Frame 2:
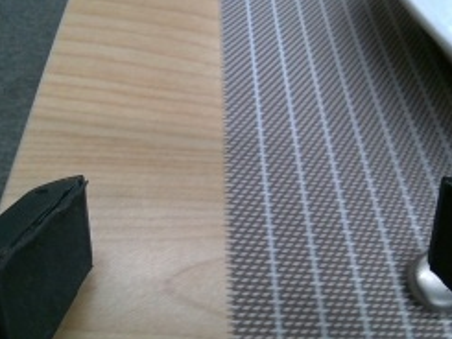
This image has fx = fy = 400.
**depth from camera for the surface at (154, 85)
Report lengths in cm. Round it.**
around 15 cm

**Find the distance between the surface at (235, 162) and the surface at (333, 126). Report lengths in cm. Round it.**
around 4 cm

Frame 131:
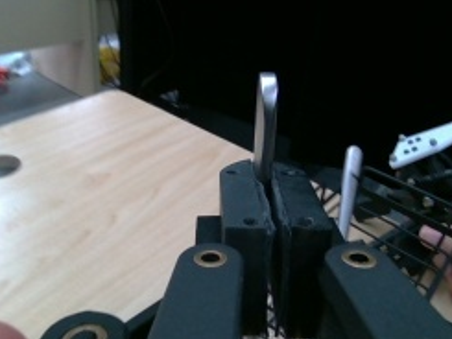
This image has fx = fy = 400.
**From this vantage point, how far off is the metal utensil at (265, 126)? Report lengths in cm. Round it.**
around 10 cm

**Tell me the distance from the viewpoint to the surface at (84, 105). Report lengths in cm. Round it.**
around 62 cm

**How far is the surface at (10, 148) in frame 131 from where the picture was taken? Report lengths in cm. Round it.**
around 50 cm

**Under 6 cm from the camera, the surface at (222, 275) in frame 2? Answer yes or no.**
no

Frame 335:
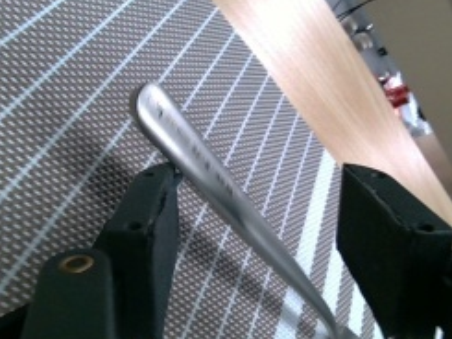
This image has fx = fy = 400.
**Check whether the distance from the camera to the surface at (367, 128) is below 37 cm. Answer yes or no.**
yes

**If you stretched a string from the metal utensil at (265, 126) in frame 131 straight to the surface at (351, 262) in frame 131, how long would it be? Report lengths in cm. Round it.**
around 4 cm

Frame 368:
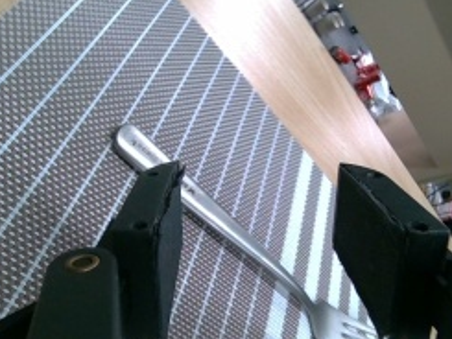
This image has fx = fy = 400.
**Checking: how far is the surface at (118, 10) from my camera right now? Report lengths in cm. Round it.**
around 17 cm

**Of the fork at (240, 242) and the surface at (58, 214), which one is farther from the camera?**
the fork at (240, 242)

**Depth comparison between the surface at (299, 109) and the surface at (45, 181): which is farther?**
the surface at (299, 109)

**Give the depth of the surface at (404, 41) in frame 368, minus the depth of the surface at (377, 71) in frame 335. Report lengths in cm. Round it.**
-89 cm

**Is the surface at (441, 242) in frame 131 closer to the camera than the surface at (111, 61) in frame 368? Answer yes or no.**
no

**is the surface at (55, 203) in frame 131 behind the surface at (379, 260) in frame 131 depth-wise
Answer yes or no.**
yes

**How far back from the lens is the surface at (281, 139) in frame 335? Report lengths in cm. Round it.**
around 19 cm

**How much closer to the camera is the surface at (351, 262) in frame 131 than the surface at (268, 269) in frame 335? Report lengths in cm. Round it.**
8 cm

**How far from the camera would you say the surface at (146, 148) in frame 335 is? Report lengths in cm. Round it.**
around 13 cm

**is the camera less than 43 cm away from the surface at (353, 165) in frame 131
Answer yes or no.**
yes

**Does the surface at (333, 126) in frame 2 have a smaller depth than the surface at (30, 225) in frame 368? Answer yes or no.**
no

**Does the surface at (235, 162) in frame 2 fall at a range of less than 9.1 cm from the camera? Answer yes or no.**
no

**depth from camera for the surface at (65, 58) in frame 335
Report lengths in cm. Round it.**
around 12 cm

